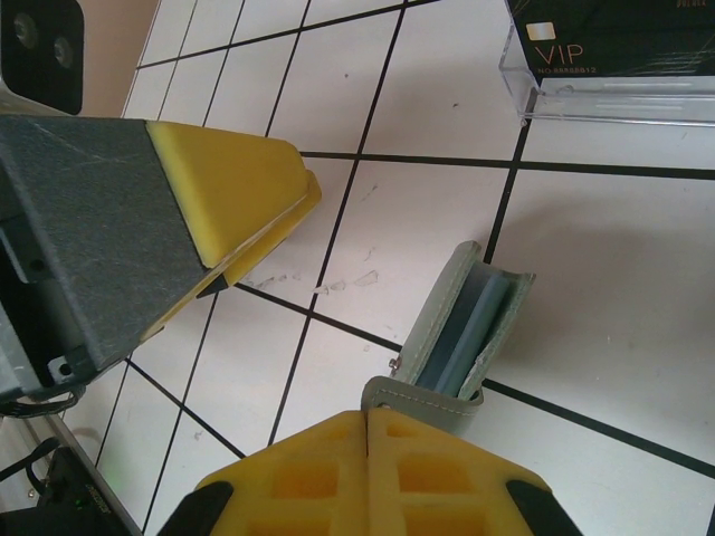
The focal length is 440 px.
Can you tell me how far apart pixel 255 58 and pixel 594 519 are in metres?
0.383

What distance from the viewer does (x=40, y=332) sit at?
0.107m

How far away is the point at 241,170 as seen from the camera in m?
0.108

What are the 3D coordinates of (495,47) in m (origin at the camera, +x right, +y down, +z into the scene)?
(0.071, -0.116, 0.226)

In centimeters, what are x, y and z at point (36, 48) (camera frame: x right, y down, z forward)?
(-10.4, -7.3, 14.2)

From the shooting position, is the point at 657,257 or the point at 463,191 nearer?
the point at 657,257

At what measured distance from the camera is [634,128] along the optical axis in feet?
0.582

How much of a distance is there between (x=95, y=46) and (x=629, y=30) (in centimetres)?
60.1

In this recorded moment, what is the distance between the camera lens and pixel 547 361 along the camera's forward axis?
0.588 ft

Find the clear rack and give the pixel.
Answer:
[609,95]

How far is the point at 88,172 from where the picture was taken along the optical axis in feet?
0.314

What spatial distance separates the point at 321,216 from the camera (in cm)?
27.9

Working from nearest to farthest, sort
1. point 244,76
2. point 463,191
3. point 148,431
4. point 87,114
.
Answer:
point 463,191, point 148,431, point 244,76, point 87,114

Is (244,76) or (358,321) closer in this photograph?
(358,321)

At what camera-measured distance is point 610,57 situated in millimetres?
176

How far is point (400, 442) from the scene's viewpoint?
7.5 centimetres

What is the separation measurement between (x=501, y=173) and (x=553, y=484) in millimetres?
135

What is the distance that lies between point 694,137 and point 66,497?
0.507 m
